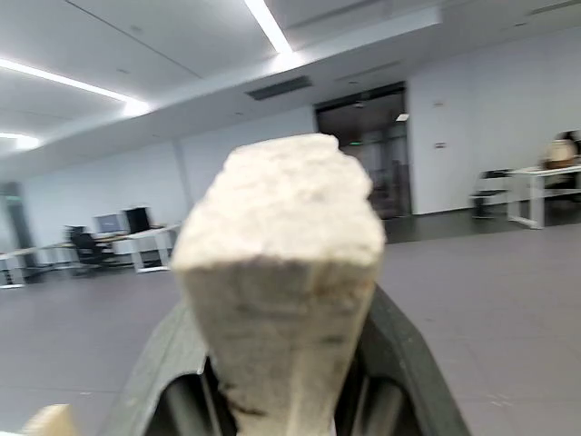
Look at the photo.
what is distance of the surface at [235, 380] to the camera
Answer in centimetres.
6.1 centimetres
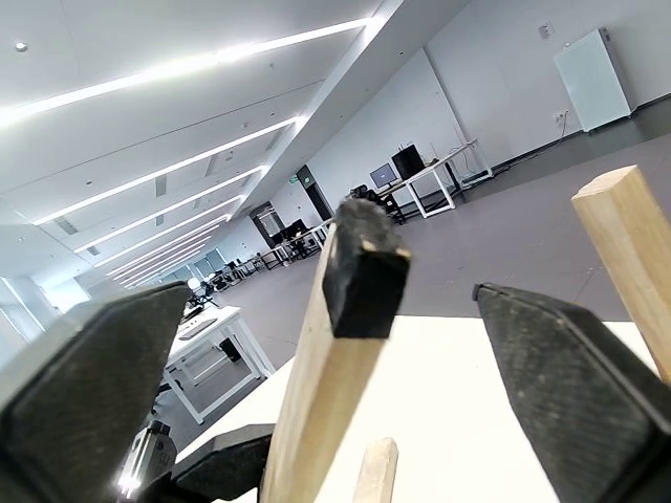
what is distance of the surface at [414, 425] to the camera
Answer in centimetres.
40.3 centimetres
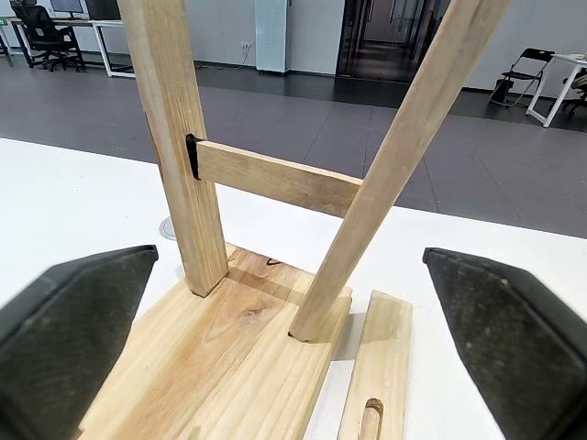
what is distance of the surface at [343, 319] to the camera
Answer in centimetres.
21.9 centimetres
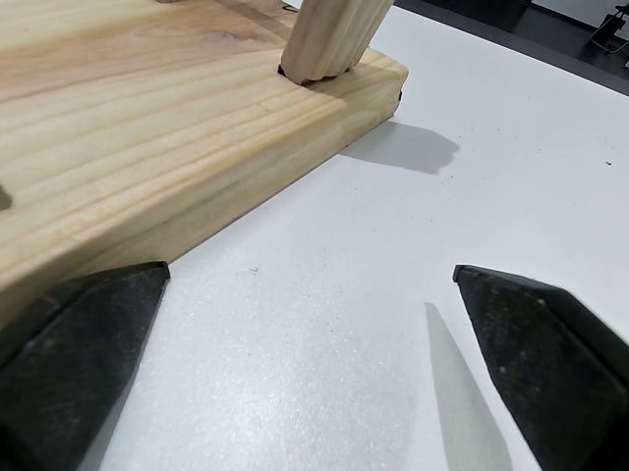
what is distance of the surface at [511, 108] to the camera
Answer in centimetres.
21.2 centimetres
